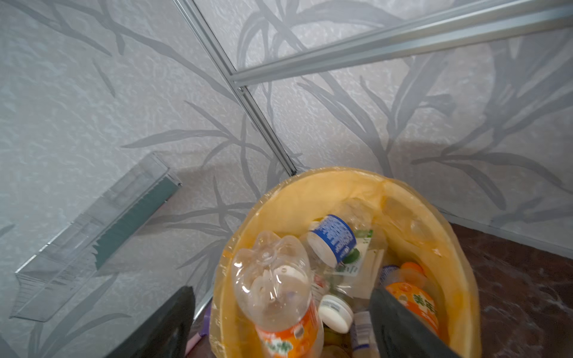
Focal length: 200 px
Which of the spot at pixel column 442, row 199 and the spot at pixel column 200, row 89 is at the greater distance from the camera?
spot at pixel column 200, row 89
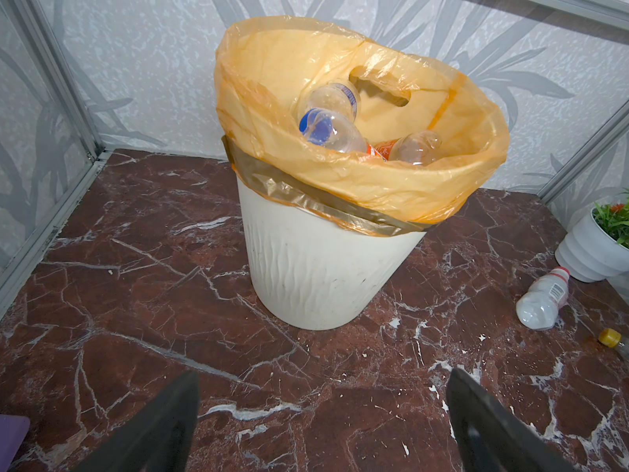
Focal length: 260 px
Which of the spot at pixel column 176, row 388 and the spot at pixel column 170, row 205 is at the greater distance from the camera?
spot at pixel column 170, row 205
